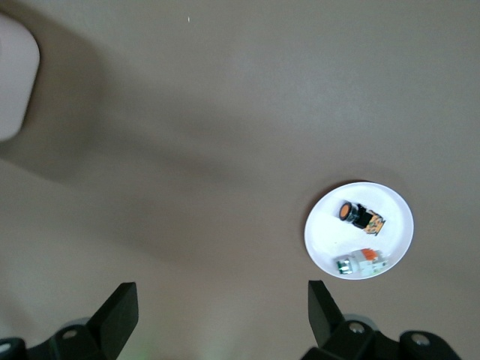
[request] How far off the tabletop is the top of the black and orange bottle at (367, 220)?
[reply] About 0.032m.
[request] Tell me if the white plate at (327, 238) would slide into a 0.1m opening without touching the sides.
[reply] No.
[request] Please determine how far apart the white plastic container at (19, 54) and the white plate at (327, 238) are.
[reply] About 0.564m.
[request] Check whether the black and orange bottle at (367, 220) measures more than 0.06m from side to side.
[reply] No.
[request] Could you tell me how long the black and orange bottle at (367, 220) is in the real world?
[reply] About 0.072m.
